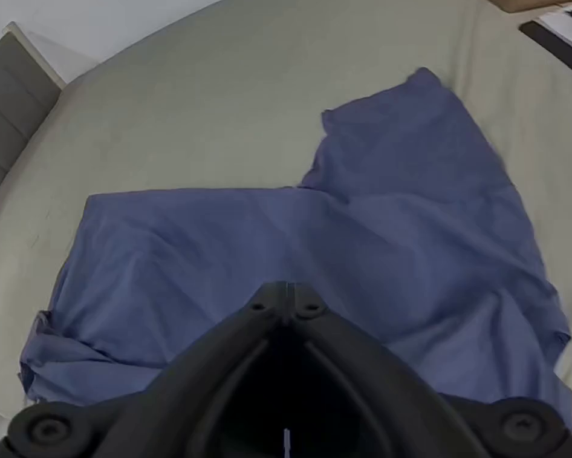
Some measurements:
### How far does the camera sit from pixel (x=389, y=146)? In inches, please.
14.1 in

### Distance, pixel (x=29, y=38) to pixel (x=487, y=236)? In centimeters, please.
164.0 cm

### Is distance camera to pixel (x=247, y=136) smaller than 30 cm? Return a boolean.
false

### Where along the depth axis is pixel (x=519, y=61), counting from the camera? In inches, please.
13.4 in

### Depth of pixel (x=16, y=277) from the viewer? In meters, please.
0.557 m

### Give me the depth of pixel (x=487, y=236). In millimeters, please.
272 mm

